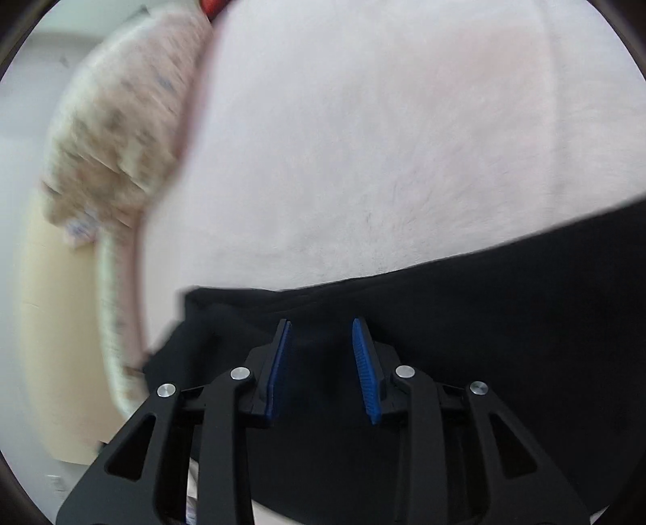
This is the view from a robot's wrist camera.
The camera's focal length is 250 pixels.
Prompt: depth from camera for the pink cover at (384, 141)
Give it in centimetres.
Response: About 13.7 centimetres

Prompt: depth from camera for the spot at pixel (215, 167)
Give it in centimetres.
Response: About 27.4 centimetres

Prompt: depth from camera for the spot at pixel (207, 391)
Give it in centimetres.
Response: About 6.5 centimetres

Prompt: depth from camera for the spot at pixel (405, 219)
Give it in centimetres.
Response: About 12.8 centimetres

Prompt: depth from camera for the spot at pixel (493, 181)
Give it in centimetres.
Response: About 9.7 centimetres

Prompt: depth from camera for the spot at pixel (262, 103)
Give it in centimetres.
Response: About 22.4 centimetres

